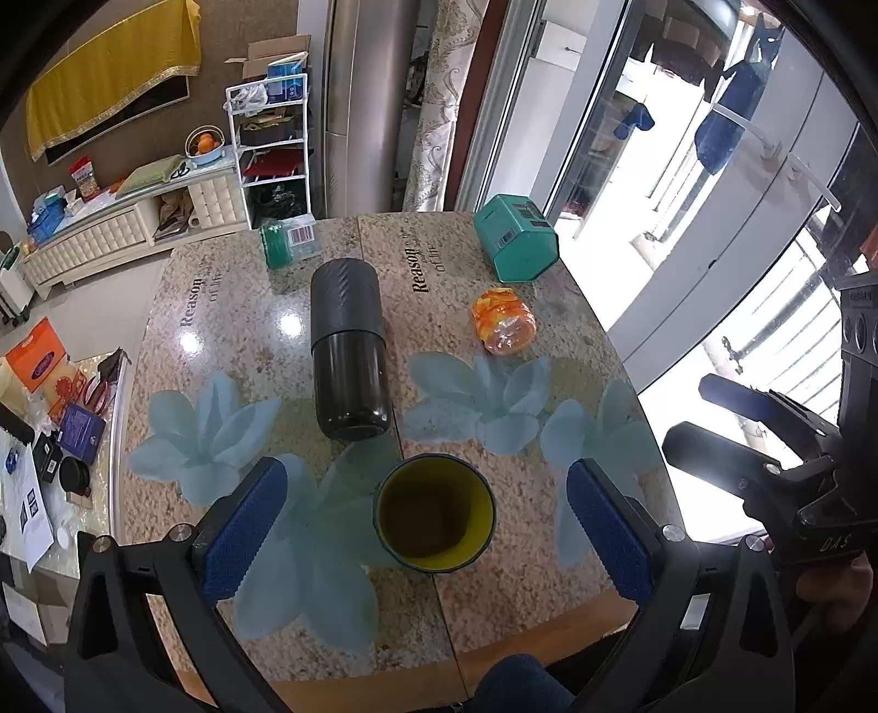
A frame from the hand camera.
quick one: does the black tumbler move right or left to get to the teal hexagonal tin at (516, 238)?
right
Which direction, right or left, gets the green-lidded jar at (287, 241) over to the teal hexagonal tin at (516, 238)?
right
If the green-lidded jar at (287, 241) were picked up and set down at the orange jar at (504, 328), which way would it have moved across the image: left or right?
right
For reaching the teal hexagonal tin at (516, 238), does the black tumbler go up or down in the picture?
up
